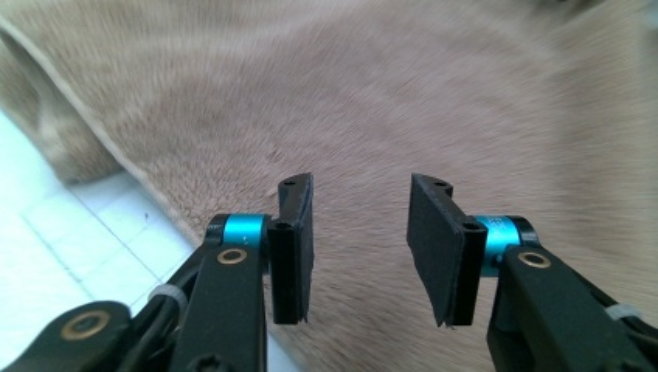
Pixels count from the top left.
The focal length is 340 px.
the surface at (376, 296) range from camera - 133 mm
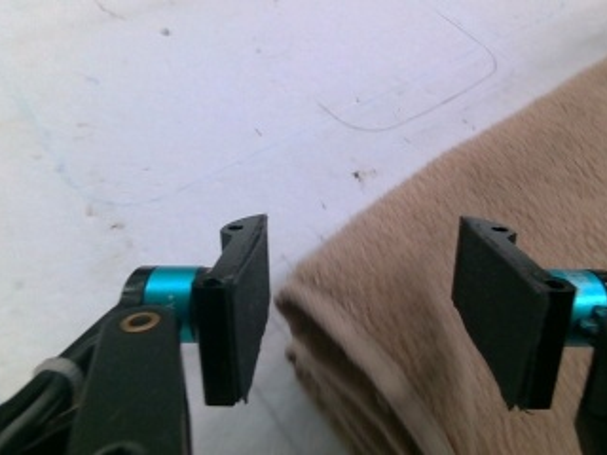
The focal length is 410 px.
the surface at (348, 194) range from camera - 202 mm
